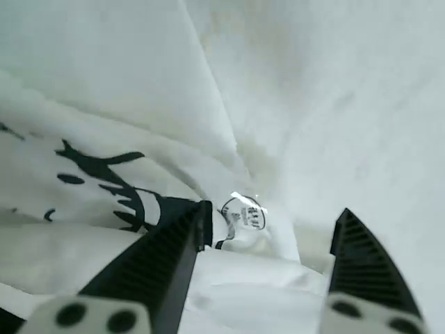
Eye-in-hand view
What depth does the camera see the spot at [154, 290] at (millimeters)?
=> Roughly 85 millimeters from the viewpoint.
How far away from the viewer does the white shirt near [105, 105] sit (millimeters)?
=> Somewhere near 153 millimeters.
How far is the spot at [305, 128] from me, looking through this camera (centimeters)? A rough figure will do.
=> 15 centimeters, roughly.
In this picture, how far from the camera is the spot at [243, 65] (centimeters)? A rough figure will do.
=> Somewhere near 14 centimeters.
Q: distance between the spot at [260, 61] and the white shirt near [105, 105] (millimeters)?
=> Just about 77 millimeters.
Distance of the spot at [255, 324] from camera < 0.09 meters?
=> No
